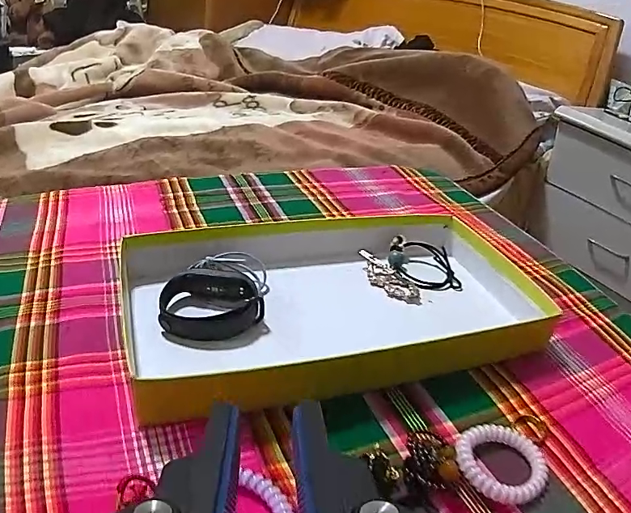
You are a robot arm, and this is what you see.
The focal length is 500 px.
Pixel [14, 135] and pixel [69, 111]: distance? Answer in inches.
8.0 inches
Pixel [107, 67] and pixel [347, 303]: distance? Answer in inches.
47.5 inches
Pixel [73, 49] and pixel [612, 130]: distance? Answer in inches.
56.9 inches
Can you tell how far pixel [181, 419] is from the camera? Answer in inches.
9.3 inches
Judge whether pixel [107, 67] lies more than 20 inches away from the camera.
yes
